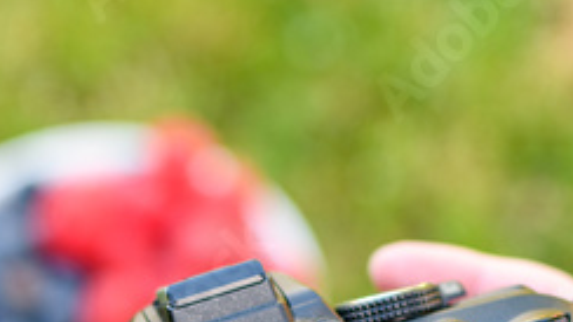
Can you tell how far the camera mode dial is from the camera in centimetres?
41.7

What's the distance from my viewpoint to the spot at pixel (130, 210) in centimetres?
56.0

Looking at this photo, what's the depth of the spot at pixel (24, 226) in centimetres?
58.6

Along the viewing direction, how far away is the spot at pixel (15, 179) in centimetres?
58.6

